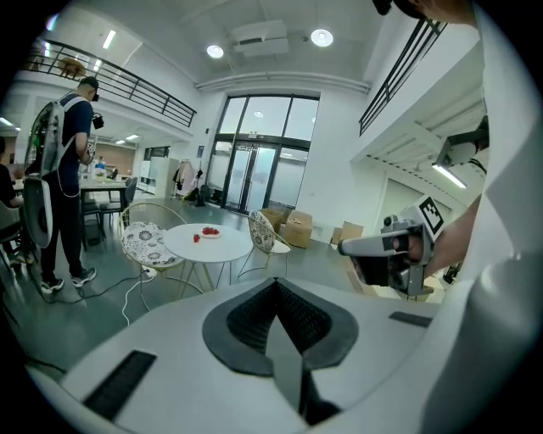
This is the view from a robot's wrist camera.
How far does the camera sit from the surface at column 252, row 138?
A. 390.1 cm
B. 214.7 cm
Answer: A. 390.1 cm
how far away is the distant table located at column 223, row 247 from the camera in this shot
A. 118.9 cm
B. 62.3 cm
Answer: B. 62.3 cm
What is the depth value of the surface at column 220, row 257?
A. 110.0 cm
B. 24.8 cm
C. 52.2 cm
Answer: C. 52.2 cm
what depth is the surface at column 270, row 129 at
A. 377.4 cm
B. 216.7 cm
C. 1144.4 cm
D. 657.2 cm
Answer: A. 377.4 cm
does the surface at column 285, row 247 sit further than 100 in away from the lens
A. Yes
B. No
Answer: B. No
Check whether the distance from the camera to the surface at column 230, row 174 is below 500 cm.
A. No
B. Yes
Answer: B. Yes
